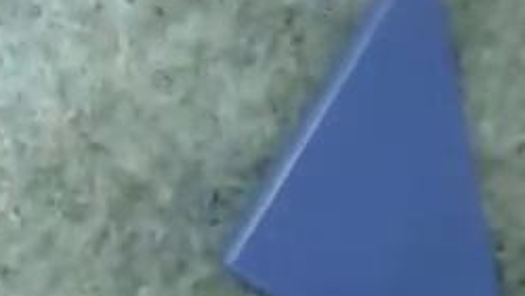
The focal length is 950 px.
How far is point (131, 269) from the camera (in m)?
0.129
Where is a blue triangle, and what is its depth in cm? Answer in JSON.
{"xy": [366, 229], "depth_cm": 12.2}
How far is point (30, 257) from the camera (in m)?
0.128
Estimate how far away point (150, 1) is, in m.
0.126
